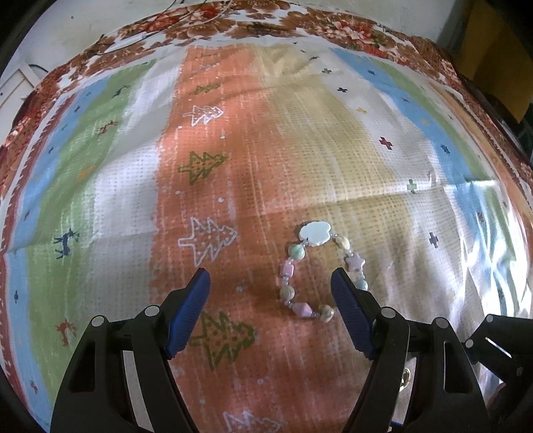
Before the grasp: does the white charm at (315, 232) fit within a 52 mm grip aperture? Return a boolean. true
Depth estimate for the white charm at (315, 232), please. approximately 5.5 in
